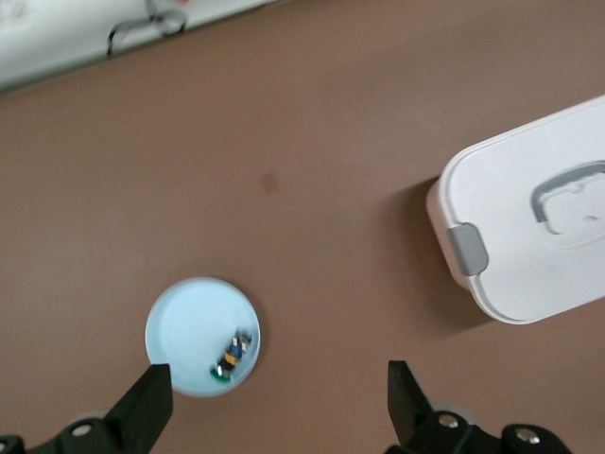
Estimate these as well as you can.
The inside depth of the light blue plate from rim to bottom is 0.7 in.
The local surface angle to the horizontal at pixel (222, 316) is 1 degree.
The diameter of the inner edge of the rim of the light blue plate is 6.9 in.
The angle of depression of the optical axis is 89 degrees.
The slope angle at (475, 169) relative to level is 0 degrees.
